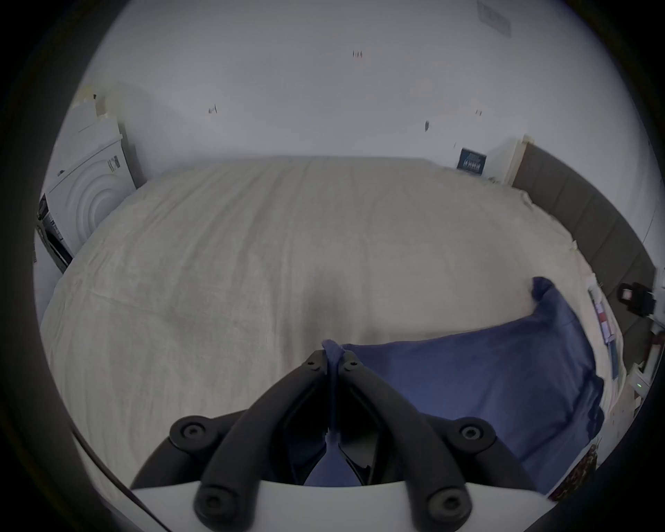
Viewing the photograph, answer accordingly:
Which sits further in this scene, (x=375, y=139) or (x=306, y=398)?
(x=375, y=139)

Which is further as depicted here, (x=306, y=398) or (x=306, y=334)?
(x=306, y=334)

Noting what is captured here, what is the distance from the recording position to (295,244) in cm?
32.8

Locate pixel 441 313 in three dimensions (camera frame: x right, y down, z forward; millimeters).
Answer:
(155, 67, 249)

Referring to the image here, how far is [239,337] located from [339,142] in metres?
0.85

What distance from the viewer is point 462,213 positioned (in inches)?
17.41

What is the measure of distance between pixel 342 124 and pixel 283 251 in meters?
0.71

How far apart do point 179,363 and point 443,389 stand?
1.050 feet

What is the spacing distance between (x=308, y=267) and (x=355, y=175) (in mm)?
408

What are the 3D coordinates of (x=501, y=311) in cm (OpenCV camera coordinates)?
(28.4, 7.7, 24.7)

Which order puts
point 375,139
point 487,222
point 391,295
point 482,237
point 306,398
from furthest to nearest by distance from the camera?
point 375,139 > point 487,222 > point 482,237 > point 391,295 > point 306,398

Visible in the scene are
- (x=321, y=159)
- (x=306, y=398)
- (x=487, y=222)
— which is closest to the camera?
(x=306, y=398)

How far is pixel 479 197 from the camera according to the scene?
534 millimetres

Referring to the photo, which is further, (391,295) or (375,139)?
(375,139)

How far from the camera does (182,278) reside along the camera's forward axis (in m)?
0.27

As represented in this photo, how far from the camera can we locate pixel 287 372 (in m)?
0.19

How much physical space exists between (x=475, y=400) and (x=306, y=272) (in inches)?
11.34

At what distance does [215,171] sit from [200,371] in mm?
739

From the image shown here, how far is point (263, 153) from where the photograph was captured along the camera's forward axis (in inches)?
30.74

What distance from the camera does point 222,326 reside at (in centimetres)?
22.3

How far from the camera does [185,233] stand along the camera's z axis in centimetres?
34.8

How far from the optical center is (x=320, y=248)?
1.063 feet

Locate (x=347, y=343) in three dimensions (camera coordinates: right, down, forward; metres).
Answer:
(0.017, 0.091, 0.221)
